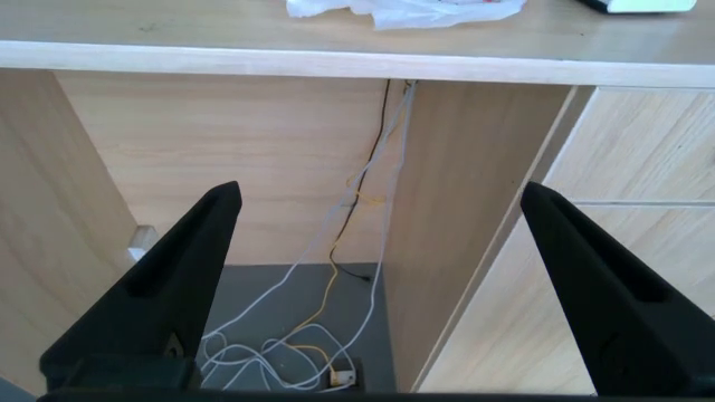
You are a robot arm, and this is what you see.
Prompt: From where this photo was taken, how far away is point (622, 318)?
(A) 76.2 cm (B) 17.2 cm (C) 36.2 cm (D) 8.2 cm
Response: D

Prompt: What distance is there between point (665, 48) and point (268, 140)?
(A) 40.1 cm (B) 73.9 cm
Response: B

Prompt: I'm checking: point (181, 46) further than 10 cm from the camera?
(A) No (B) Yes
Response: B

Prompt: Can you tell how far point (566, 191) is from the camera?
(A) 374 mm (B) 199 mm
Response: A

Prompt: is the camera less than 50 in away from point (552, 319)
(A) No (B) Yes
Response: B

